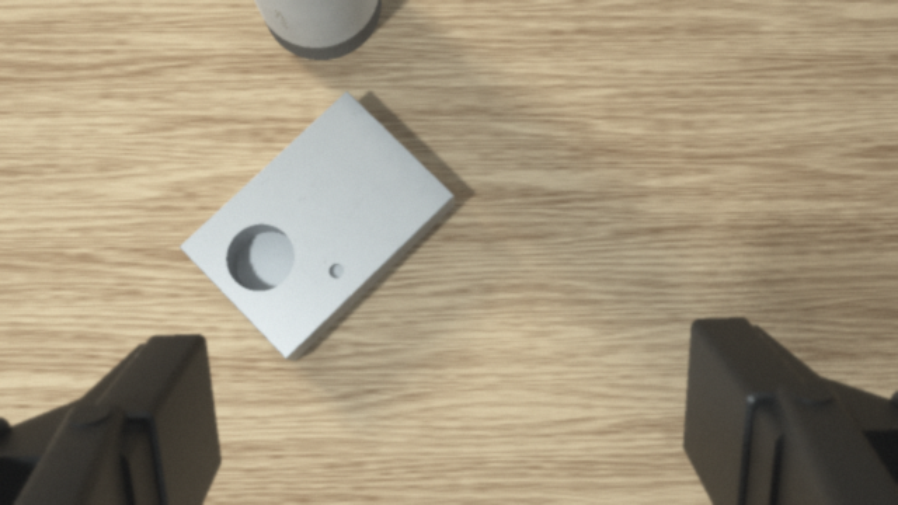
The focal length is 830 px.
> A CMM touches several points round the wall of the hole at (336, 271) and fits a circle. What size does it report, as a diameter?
0.7 cm
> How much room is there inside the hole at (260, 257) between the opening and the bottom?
1.8 cm
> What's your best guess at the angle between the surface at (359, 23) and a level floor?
90°
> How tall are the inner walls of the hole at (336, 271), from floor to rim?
0.4 cm
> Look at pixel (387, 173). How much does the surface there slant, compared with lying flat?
0°
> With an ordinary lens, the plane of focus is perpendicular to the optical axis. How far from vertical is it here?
80°
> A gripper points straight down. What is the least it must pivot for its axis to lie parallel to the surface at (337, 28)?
0°
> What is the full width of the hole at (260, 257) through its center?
3.0 cm
